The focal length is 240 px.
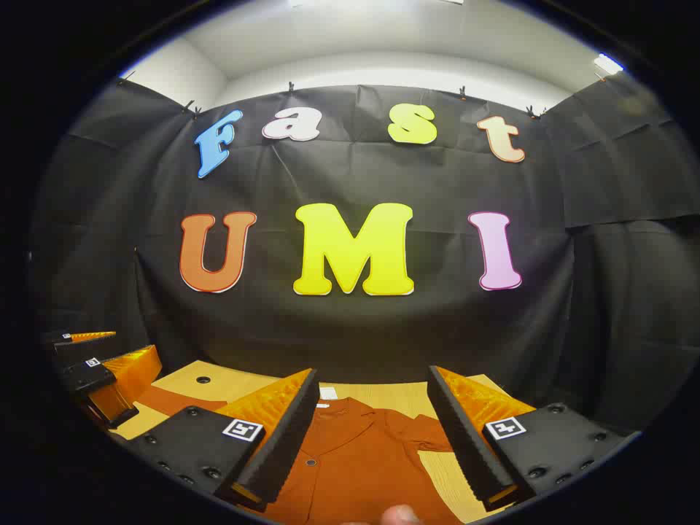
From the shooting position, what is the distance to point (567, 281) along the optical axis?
0.647 meters

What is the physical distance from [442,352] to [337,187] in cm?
69.4

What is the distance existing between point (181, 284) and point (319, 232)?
1.801 ft

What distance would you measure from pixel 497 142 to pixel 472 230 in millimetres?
497

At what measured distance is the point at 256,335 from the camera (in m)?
0.685

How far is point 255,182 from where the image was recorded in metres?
0.710

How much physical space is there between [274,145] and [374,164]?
37.1 centimetres

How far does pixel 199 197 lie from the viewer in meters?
0.694

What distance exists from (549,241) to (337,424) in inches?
39.41

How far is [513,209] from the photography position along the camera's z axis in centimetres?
68.7

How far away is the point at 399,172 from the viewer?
707mm

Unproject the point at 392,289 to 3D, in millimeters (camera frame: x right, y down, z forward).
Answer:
(124, 91, 669)

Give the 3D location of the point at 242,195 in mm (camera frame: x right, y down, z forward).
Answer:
(-370, -256, 708)

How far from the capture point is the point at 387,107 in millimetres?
727

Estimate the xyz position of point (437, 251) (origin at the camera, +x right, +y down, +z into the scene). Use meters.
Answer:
(0.265, -0.040, 0.677)

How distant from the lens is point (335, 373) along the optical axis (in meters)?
0.683

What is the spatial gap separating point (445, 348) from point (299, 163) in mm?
847

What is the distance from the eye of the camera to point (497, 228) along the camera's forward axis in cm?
68.1
